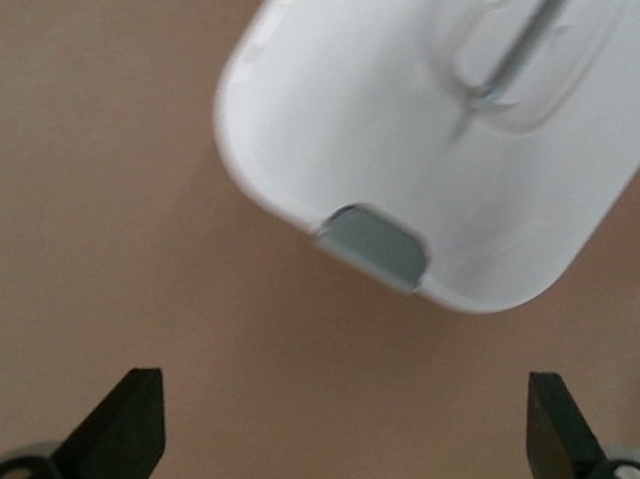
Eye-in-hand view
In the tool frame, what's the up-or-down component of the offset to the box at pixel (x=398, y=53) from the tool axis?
up by 10.0 cm

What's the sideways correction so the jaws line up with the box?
right by 1.6 cm

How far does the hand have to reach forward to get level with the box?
around 16.9 cm

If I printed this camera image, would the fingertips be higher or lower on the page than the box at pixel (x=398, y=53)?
lower

